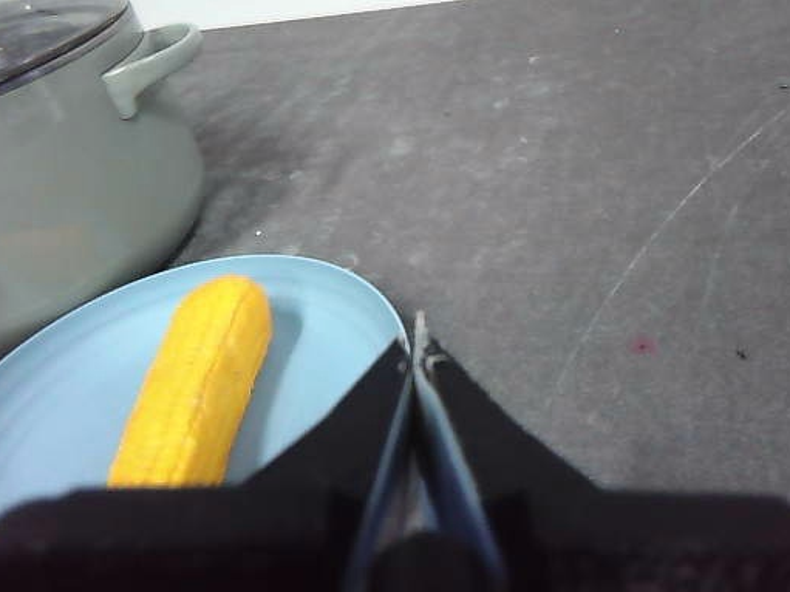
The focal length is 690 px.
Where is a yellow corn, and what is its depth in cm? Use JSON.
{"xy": [189, 410], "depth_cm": 25.3}
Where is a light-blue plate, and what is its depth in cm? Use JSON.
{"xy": [37, 425], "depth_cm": 30.9}
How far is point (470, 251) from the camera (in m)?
0.370
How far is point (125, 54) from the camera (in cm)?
35.7
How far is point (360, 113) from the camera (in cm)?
55.3
